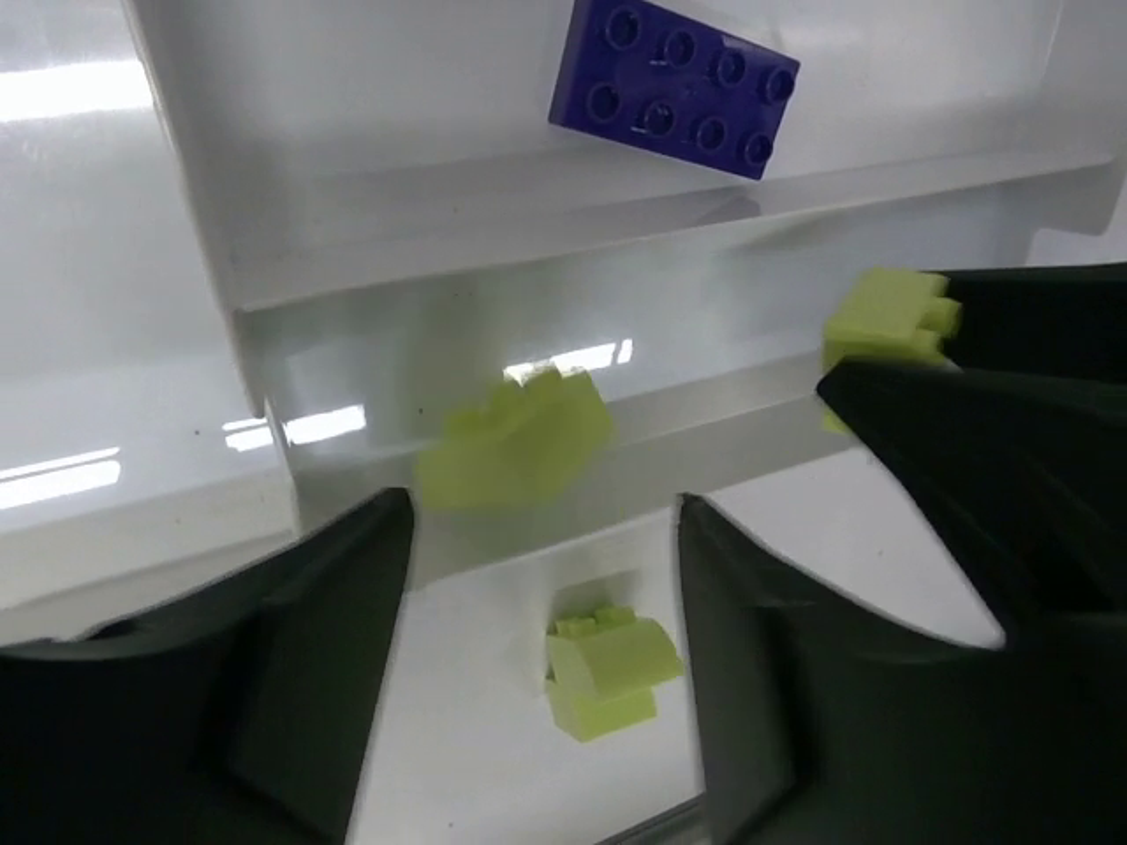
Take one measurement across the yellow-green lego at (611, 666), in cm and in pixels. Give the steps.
Physical size ≈ 4.3 cm
Edges: (597, 611), (627, 726)
Size in the image = sqrt((627 - 597)^2 + (726 - 611)^2) = 119 px
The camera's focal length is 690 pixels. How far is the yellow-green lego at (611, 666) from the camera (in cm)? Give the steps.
Distance from the camera = focal length * physical size / size in the image = 690 * 4.3 / 119 = 24.9 cm
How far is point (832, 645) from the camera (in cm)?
6.7
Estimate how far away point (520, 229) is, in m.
0.18
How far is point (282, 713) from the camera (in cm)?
8.2
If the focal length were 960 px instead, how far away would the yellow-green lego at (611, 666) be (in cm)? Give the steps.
Distance from the camera = focal length * physical size / size in the image = 960 * 4.3 / 119 = 34.7 cm
